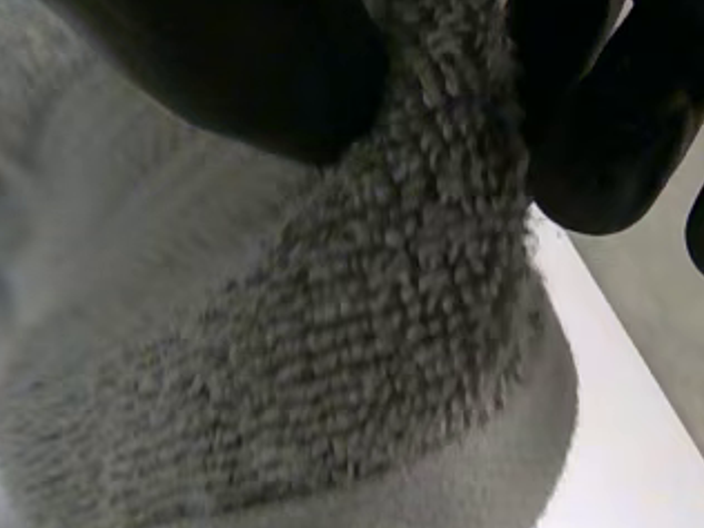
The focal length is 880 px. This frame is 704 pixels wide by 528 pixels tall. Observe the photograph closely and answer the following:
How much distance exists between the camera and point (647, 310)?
0.69 meters

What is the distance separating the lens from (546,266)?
66.8 cm

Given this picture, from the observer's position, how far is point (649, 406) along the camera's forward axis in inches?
25.96

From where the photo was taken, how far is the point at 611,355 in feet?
2.17
